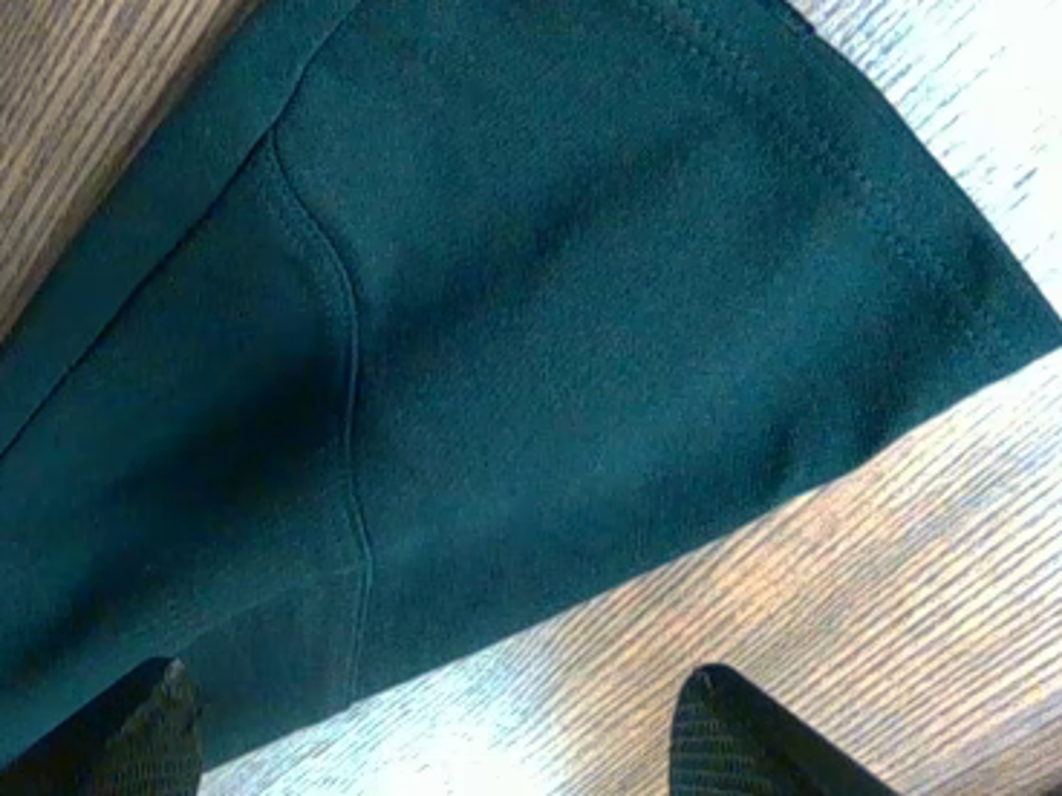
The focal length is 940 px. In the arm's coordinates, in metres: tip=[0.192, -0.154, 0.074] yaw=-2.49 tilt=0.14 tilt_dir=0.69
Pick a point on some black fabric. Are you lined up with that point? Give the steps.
Black fabric: pixel (535, 269)
Where the gripper would land: (500, 365)
Offset right in the picture ~ 0.005 m
Offset up in the picture ~ 0.019 m
Picture right, in the arm's axes = (cos(yaw), sin(yaw)) = (cos(-2.49), sin(-2.49)) = (-0.795, -0.606)
Picture up, in the arm's axes = (-sin(yaw), cos(yaw)) = (0.606, -0.795)
Move = offset right * picture right + offset up * picture up = 0.005 * (-0.795, -0.606) + 0.019 * (0.606, -0.795) = (0.008, -0.018) m
New position = tip + move = (0.192, -0.154) + (0.008, -0.018) = (0.200, -0.172) m
Distance to move = sqrt(0.008**2 + (-0.018)**2) = 0.01970 m
Lined up (within 0.02 m)? 0.01970 < 0.02, so yes
